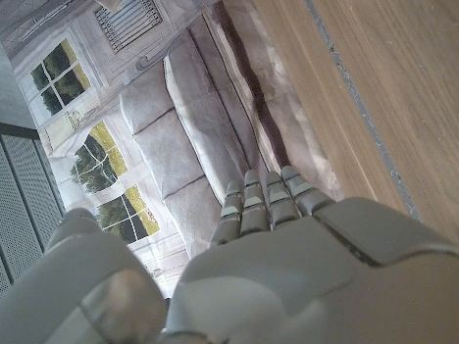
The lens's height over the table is 7 inches.
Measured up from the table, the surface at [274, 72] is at 1 inch.
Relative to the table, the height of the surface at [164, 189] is 17 inches.
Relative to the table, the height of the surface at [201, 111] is 10 inches.
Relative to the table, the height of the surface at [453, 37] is 0 inches.
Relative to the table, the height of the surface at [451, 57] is 0 inches.
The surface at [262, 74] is 2 inches above the table.
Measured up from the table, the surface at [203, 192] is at 13 inches.
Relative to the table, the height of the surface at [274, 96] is 2 inches.
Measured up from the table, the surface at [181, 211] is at 16 inches.
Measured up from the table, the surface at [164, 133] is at 14 inches.
